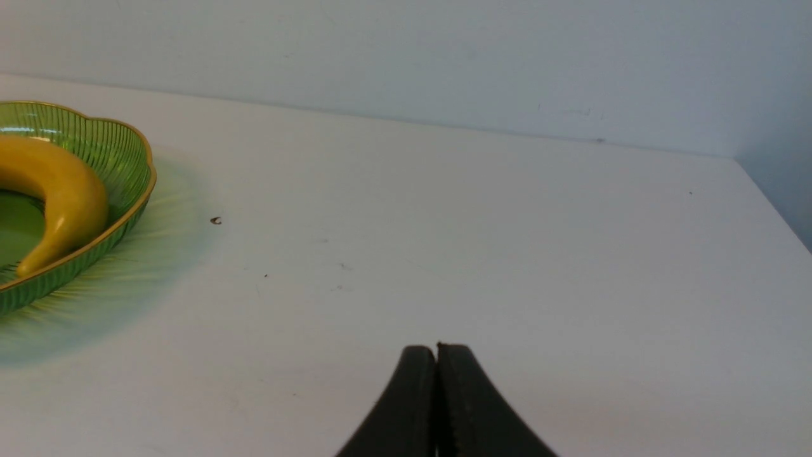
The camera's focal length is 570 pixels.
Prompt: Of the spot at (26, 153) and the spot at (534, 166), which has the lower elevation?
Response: spot at (534, 166)

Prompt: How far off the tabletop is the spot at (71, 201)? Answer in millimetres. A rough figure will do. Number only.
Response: 37

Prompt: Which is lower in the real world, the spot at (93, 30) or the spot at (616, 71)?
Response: spot at (93, 30)

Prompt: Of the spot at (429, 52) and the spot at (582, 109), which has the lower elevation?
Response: spot at (582, 109)

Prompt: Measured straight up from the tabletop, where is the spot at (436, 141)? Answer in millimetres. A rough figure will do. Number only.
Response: 0

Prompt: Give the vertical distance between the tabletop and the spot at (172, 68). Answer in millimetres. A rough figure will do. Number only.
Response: 24

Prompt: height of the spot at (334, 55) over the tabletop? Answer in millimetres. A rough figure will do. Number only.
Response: 56

